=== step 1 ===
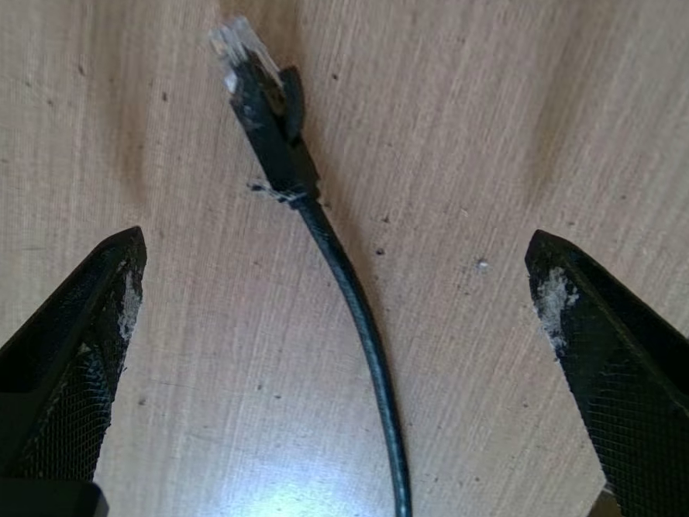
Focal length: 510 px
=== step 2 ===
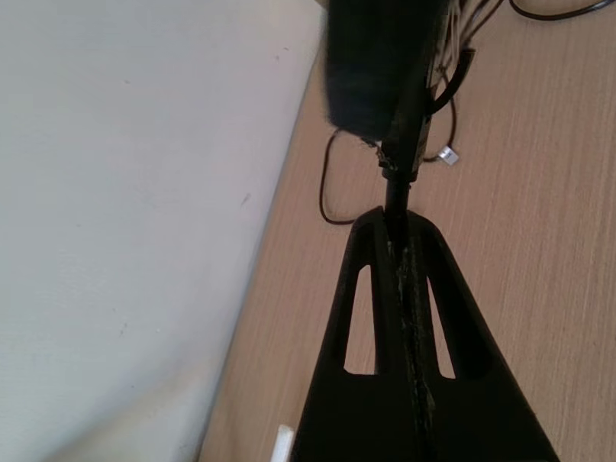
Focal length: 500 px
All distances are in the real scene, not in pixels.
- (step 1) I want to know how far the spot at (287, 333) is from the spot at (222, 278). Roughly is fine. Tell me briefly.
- ~1 inch
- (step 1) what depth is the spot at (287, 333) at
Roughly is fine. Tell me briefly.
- About 6 inches from the camera.
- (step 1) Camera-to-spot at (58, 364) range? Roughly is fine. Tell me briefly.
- Roughly 3 inches.
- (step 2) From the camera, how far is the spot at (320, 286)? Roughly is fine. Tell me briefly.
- That's 18 inches.
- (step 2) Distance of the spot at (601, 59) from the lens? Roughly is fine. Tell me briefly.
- Close to 14 inches.
